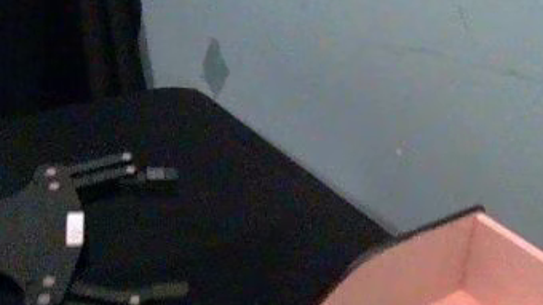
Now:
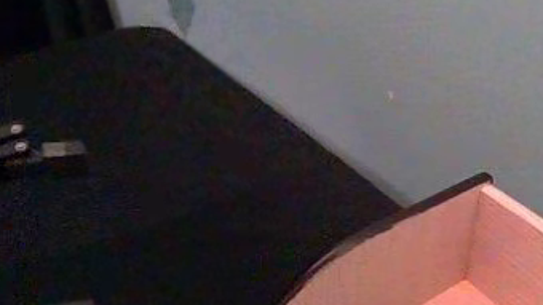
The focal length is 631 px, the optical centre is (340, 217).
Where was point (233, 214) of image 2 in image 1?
[264, 247]
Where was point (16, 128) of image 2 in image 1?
[126, 156]
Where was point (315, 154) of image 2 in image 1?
[332, 200]
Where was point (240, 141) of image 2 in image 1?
[267, 188]
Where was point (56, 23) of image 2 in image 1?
[97, 82]
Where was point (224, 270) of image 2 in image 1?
[257, 290]
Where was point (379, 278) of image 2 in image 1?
[399, 279]
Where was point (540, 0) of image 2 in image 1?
[521, 81]
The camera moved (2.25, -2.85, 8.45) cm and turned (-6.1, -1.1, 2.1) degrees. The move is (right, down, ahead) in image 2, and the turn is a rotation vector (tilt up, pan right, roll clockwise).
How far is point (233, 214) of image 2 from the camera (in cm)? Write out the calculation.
In image 1: (264, 247)
Lens distortion: small
Corrected for the turn = (264, 247) rotated by (6.1, 1.1, -2.1) degrees = (276, 182)
Disparity in x = 276 − 233 = 43 px
Pixels from centre = 276 − 340 = -64 px
Depth = (focal length × move right − pixels from centre × move ahead) ÷ disparity = (631 × 2.25 − (-64) × 8.45) ÷ 43 = (1419.75 − (-540.8)) ÷ 43 = 1960.55 ÷ 43 = 45.6 cm
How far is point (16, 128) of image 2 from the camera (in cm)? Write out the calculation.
In image 1: (126, 156)
Lens distortion: small
Corrected for the turn = (126, 156) rotated by (6.1, 1.1, -2.1) degrees = (133, 96)
Disparity in x = 133 − 16 = 117 px
Pixels from centre = 133 − 340 = -207 px
Depth = (focal length × move right − pixels from centre × move ahead) ÷ disparity = (631 × 2.25 − (-207) × 8.45) ÷ 117 = (1419.75 − (-1749.15)) ÷ 117 = 3168.9 ÷ 117 = 27.1 cm
